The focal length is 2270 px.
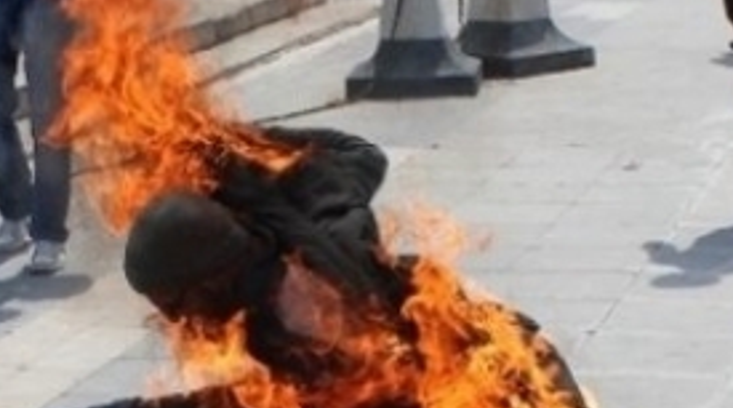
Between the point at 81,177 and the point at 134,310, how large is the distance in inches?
43.4

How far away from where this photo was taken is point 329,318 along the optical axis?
14.5ft

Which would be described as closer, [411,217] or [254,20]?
[411,217]

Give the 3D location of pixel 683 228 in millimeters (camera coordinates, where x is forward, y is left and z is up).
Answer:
(7704, -1061, -81)

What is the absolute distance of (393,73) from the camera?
35.5ft

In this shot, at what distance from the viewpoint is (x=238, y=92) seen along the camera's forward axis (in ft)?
35.9

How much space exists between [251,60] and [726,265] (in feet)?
17.6

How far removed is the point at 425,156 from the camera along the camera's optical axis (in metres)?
9.31

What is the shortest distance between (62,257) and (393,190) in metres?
1.57

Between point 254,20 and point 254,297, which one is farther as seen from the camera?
point 254,20

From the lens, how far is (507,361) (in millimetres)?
4411

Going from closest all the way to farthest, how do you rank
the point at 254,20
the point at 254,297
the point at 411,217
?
the point at 254,297, the point at 411,217, the point at 254,20

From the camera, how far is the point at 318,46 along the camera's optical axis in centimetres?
1296

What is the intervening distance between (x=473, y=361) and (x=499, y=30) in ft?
23.8

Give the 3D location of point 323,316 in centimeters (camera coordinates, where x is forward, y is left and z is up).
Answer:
(440, 8, -22)

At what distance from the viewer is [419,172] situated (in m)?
8.99

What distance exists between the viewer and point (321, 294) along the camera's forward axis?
14.4 ft

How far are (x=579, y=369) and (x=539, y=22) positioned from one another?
5.78 meters

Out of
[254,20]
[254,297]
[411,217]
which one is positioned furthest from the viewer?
[254,20]

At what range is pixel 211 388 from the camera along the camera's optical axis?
15.5 ft

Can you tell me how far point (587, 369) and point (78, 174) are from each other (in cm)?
245

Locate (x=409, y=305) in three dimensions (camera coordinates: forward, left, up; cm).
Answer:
(446, -8, -20)
